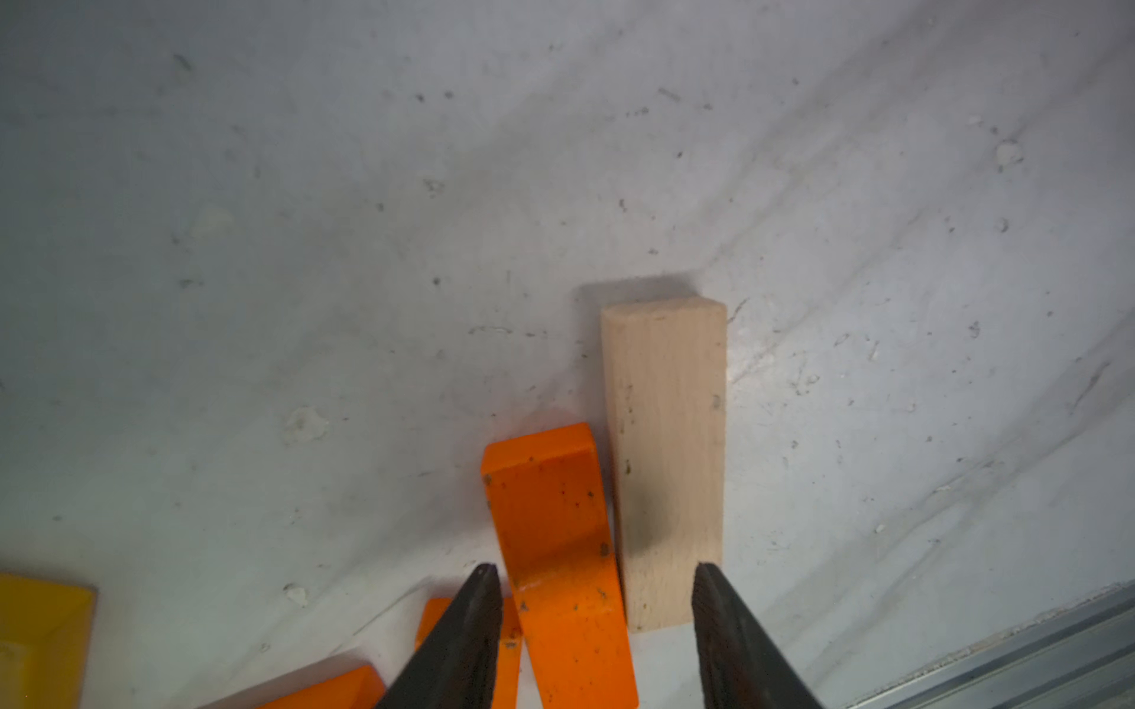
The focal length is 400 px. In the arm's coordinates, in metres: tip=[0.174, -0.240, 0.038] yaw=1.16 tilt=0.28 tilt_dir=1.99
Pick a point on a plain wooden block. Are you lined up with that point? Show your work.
Plain wooden block: pixel (667, 442)
Spot straight below the gripper: (579, 546)
Offset right in the picture ≈ 0.022 m
Offset up in the picture ≈ 0.027 m
Picture right, in the arm's axes = (cos(yaw), sin(yaw)) = (cos(1.16), sin(1.16)) = (0.399, 0.917)
Picture up, in the arm's axes = (-sin(yaw), cos(yaw)) = (-0.917, 0.399)
Move = offset right * picture right + offset up * picture up = 0.022 * (0.399, 0.917) + 0.027 * (-0.917, 0.399) = (-0.016, 0.031) m
Goal = tip + move = (0.174, -0.240) + (-0.016, 0.031) = (0.158, -0.209) m
Length of the move = sqrt((-0.016)^2 + 0.031^2) = 0.035 m
Lined up (within 0.02 m)? 0.035 >= 0.02, so no
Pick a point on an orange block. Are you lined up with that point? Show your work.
Orange block: pixel (553, 522)
Spot straight below the gripper: (579, 546)
Offset right in the picture ≈ -0.007 m
Offset up in the picture ≈ 0.008 m
Picture right, in the arm's axes = (cos(yaw), sin(yaw)) = (cos(1.16), sin(1.16)) = (0.399, 0.917)
Picture up, in the arm's axes = (-sin(yaw), cos(yaw)) = (-0.917, 0.399)
Move = offset right * picture right + offset up * picture up = -0.007 * (0.399, 0.917) + 0.008 * (-0.917, 0.399) = (-0.010, -0.003) m
Goal = tip + move = (0.174, -0.240) + (-0.010, -0.003) = (0.164, -0.243) m
Length of the move = sqrt((-0.010)^2 + (-0.003)^2) = 0.010 m
Lined up (within 0.02 m)? 0.010 < 0.02, so yes
